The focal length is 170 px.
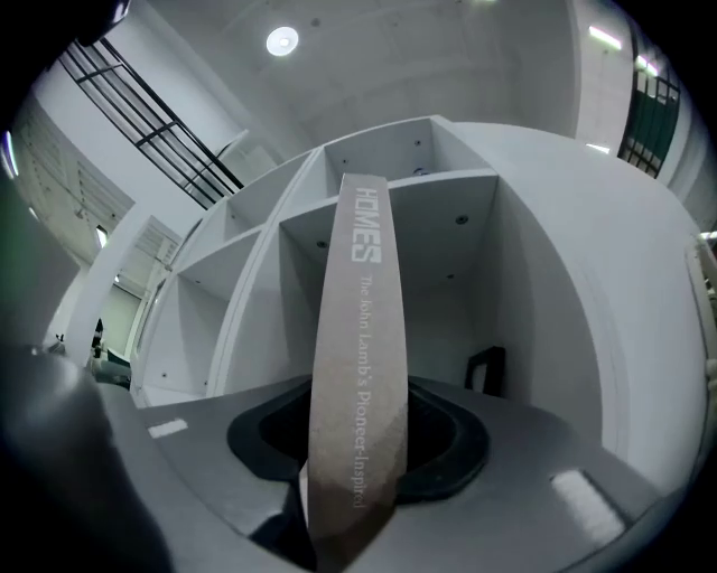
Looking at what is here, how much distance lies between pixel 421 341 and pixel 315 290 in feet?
0.71

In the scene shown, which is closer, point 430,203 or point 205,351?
point 430,203

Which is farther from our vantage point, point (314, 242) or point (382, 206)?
point (314, 242)

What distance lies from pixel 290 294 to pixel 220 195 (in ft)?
10.11

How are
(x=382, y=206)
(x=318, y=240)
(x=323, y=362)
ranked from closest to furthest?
(x=323, y=362)
(x=382, y=206)
(x=318, y=240)

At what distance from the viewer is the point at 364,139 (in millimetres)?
348

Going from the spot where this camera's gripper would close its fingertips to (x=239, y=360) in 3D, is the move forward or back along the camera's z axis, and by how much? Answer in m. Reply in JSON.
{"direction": "forward", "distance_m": 0.028}

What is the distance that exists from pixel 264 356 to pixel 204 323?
17.64 inches

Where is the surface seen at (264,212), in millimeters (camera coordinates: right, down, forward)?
(-351, -291, 567)

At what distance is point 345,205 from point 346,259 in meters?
0.04

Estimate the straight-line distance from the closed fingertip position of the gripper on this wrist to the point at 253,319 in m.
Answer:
0.12

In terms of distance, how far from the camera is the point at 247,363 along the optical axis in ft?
0.47

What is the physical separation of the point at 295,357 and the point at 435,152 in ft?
1.69

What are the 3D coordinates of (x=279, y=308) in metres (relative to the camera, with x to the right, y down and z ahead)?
(-0.095, 0.025, 0.196)

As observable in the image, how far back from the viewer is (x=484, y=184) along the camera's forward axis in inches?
5.76

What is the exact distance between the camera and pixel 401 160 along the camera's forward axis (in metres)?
0.38

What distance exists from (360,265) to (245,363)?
0.482ft

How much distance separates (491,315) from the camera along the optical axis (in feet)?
0.65

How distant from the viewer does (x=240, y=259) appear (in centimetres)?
30.7

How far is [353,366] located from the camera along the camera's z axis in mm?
76

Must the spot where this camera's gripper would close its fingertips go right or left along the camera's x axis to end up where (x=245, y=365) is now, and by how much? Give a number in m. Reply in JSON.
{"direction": "left", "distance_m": 0.102}

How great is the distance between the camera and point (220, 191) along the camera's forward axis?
1.99 meters

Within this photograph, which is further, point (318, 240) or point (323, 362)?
point (318, 240)

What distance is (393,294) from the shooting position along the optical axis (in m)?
0.09

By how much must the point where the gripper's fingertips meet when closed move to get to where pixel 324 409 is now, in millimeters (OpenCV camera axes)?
(-8, 2, -40)

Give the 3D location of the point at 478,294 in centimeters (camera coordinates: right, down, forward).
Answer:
(19.5, 1.1, 23.8)

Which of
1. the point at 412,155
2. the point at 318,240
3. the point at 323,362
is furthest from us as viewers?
the point at 412,155
